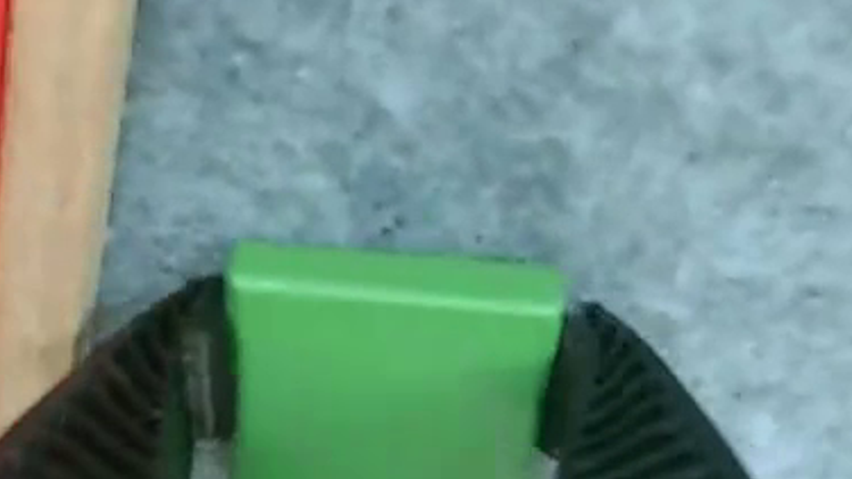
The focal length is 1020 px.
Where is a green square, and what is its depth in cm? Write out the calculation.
Position in the image: (391, 368)
Opposite edges: (239, 377), (540, 404)
Size in the image = sqrt((540 - 239)^2 + (404 - 377)^2) = 302 px
Physical size ≈ 3.2 cm
Distance from the camera = focal length * physical size / size in the image = 1020 * 3.2 / 302 = 10.8 cm
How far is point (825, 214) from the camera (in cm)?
11.2
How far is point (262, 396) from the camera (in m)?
0.110
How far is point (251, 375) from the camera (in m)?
0.109
